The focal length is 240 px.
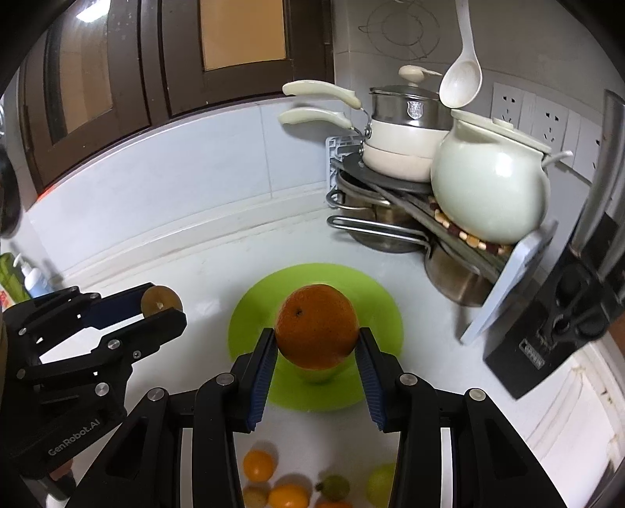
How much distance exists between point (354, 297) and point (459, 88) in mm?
342

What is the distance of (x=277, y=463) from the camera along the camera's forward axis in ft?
0.60

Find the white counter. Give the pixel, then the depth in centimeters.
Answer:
(195, 274), 39.6 centimeters

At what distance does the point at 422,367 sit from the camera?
0.26 meters

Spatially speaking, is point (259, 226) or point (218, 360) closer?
point (218, 360)

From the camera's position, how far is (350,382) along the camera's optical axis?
0.24m

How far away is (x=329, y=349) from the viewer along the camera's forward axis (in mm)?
99

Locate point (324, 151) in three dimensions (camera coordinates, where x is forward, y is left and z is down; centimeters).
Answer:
(46.6, -1.7, -24.3)

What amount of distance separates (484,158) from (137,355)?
0.29m

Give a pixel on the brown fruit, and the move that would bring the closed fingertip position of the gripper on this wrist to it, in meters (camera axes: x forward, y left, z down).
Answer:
(161,300), offset (-0.012, 0.090, -0.018)

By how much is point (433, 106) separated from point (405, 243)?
0.23m

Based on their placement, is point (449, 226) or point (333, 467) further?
point (449, 226)

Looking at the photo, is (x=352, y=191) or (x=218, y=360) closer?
(x=218, y=360)

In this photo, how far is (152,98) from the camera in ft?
0.98

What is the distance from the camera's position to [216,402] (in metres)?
0.06

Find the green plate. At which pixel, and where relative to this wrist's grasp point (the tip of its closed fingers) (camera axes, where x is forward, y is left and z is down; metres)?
[250, 319], offset (0.178, 0.089, 0.032)

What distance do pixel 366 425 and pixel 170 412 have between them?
0.22 m

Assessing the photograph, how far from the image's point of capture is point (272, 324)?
311 millimetres

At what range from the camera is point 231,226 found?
47.3cm

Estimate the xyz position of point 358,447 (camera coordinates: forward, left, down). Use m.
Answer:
(0.194, -0.043, 0.184)
